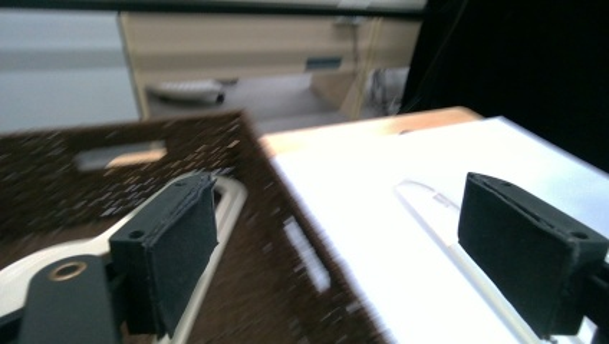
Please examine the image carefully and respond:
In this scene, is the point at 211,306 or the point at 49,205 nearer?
the point at 211,306

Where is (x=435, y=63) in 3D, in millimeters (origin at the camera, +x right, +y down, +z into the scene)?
(605, -501, 1432)

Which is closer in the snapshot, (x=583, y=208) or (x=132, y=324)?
(x=132, y=324)

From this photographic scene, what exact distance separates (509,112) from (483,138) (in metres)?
0.747

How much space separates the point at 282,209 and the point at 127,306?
210 mm

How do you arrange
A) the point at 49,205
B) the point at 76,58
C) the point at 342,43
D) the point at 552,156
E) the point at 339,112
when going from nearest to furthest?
the point at 49,205, the point at 552,156, the point at 76,58, the point at 342,43, the point at 339,112

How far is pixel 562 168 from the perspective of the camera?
56.7 centimetres

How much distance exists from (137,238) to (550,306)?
0.091 meters

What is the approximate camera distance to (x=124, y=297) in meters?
0.063

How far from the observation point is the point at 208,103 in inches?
74.89

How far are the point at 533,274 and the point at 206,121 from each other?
0.328 metres

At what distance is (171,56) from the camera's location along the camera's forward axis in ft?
4.288

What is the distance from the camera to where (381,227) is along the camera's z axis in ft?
1.309

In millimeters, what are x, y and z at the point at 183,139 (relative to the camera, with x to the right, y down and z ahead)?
(-136, -36, 347)

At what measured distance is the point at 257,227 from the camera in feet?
1.165

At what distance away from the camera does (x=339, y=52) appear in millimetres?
1628

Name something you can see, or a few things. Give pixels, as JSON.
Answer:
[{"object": "basket hanger", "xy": [229, 197]}]

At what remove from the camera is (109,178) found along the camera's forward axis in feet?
1.092
